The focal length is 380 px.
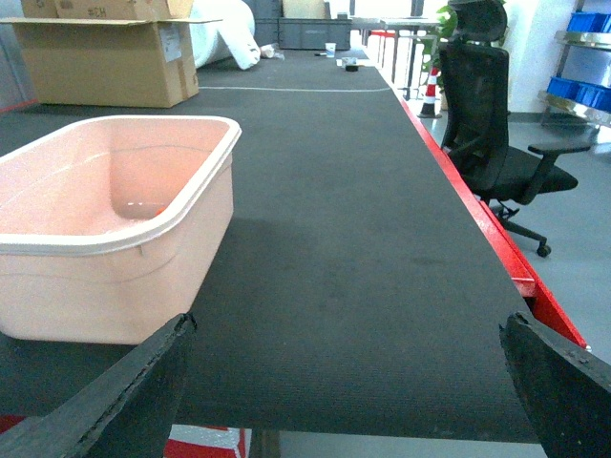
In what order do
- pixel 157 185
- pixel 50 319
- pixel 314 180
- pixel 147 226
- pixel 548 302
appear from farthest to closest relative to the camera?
pixel 314 180
pixel 157 185
pixel 548 302
pixel 50 319
pixel 147 226

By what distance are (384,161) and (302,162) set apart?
0.586ft

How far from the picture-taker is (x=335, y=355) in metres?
0.379

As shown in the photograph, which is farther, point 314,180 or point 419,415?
point 314,180

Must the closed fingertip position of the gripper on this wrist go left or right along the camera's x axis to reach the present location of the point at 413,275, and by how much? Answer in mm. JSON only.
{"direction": "right", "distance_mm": 119}

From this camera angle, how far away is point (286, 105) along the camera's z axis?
1.266m

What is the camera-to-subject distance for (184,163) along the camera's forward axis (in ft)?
1.862

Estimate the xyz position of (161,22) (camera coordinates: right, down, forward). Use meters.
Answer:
(-0.439, -0.632, 1.111)

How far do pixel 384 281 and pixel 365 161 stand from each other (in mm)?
422

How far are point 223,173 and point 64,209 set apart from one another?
212 millimetres

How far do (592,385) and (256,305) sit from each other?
0.384 m

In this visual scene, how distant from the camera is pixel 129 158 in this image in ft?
1.856

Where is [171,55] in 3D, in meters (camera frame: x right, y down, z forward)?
(-0.442, -0.575, 1.197)

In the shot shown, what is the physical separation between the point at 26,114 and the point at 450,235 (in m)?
1.254

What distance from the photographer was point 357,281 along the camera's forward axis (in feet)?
1.548

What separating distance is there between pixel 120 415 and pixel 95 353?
364mm

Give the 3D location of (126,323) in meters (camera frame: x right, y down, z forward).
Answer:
(-0.169, 0.078, 0.348)

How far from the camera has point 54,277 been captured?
1.011 ft

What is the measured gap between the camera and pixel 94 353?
0.379m

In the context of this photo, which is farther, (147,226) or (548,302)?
(548,302)

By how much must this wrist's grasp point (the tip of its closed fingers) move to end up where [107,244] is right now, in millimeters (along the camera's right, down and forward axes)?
(-155, -18, 172)

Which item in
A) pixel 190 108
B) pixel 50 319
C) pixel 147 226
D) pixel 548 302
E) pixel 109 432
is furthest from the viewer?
pixel 190 108

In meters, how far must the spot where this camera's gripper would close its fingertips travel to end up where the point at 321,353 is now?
0.294

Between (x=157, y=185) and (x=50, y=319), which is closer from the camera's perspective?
(x=50, y=319)

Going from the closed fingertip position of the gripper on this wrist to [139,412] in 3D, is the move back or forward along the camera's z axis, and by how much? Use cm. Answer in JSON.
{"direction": "back", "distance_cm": 2.3}

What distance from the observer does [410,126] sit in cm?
106.8

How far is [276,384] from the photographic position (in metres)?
0.360
